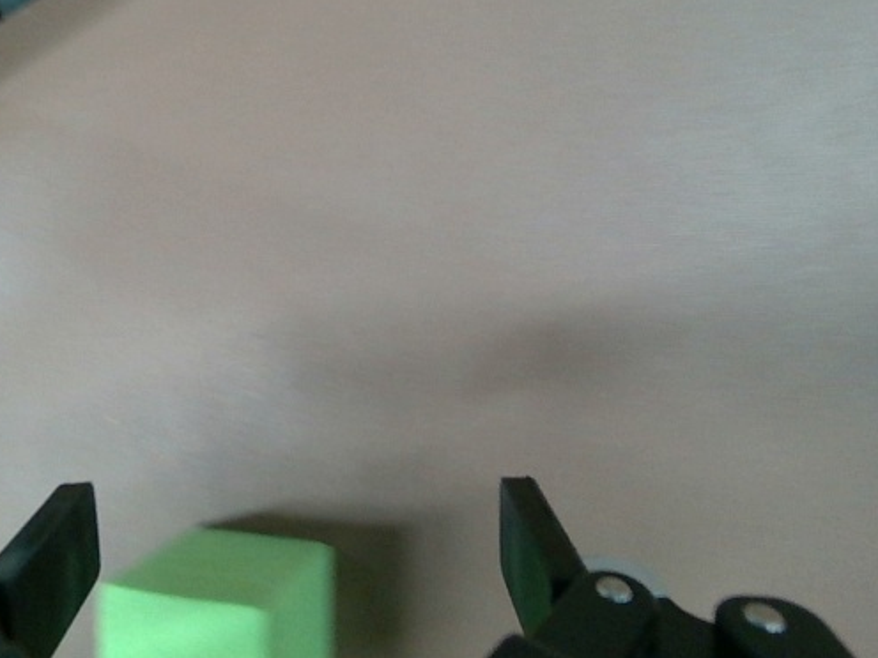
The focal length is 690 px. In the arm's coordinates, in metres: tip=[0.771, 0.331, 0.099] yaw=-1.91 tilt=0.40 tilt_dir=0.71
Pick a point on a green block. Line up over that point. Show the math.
Green block: pixel (222, 595)
Going straight down, the gripper lands at: (407, 417)
Error right in the picture ≈ -0.049 m
Error up in the picture ≈ -0.050 m
Picture right, in the arm's axes = (cos(yaw), sin(yaw)) = (cos(-1.91), sin(-1.91)) = (-0.333, -0.943)
Picture up, in the arm's axes = (-sin(yaw), cos(yaw)) = (0.943, -0.333)
Move = error right · picture right + error up · picture up = -0.049 · (-0.333, -0.943) + (-0.050) · (0.943, -0.333) = (-0.031, 0.063) m
New position = tip + move = (0.771, 0.331) + (-0.031, 0.063) = (0.740, 0.394) m
Length of the move = √((-0.031)² + 0.063²) = 0.070 m
Lined up before moving (within 0.02 m)? 0.070 ≥ 0.02, so no
